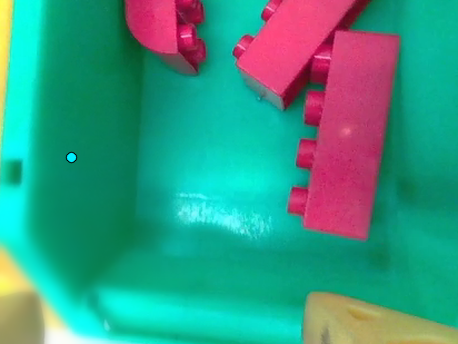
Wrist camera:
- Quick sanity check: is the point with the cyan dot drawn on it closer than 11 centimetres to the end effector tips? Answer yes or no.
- yes
